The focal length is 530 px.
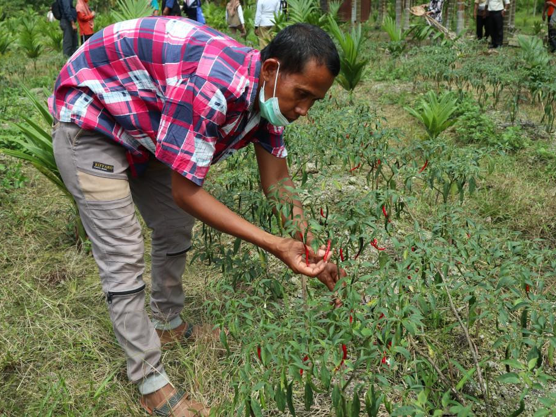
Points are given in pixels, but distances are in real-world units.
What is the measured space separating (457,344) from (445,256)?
80 centimetres

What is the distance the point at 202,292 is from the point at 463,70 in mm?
4508

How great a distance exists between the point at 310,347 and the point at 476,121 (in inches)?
146

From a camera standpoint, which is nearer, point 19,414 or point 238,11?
point 19,414

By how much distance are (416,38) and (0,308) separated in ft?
26.9

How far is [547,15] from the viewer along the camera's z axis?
805 centimetres

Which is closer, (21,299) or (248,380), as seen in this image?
(248,380)

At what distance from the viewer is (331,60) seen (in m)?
1.58

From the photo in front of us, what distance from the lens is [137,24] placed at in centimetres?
176

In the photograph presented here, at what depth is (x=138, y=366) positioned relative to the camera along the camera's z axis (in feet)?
6.42

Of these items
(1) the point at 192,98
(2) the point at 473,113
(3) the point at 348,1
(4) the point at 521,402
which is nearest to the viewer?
(4) the point at 521,402

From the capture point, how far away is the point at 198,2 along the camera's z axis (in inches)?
327

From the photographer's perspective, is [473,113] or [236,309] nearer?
[236,309]

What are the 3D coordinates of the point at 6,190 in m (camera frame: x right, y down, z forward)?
(-1.92, -0.13, 3.75)

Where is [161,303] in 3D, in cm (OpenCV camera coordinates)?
(-53, 43, 240)

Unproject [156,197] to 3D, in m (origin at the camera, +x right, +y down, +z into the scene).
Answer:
(-0.50, -0.05, 2.19)

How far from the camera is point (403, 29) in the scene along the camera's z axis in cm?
1130

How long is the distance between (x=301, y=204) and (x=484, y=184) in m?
2.07

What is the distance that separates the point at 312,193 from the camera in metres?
2.01

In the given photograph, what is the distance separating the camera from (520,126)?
4583 millimetres

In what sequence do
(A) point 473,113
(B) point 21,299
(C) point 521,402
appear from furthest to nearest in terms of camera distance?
(A) point 473,113, (B) point 21,299, (C) point 521,402

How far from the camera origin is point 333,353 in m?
1.37

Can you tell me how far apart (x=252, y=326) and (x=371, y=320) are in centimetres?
42
